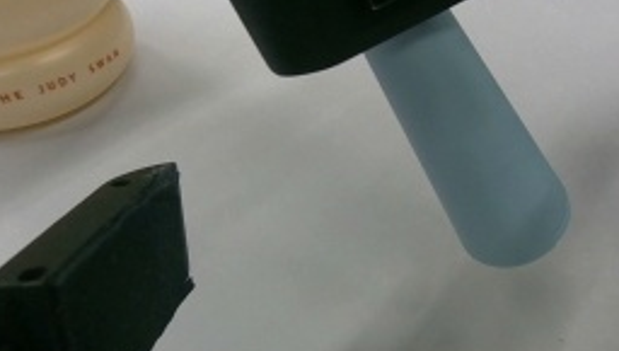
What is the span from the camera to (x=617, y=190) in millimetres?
204

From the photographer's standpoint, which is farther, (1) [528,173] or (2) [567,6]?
(2) [567,6]

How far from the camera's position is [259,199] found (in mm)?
201

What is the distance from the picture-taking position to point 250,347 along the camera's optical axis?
0.160 meters

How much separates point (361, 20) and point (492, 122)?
4.4 centimetres

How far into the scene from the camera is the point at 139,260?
0.083 metres

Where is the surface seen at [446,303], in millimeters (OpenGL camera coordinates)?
(45, -42, -169)

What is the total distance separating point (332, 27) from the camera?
0.245 feet

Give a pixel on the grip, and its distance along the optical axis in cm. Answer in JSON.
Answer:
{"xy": [496, 211], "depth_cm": 11.3}

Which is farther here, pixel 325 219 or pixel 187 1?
pixel 187 1

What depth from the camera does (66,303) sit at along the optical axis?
0.067 meters

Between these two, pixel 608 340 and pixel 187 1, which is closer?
pixel 608 340

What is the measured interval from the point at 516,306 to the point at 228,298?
9.3cm

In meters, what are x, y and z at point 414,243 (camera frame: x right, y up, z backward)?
(0.038, -0.024, -0.186)

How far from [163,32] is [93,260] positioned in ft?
0.765

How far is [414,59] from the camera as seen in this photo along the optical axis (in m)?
0.097

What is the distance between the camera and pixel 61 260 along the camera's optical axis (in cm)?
6.8

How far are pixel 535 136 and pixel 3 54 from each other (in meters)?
0.215
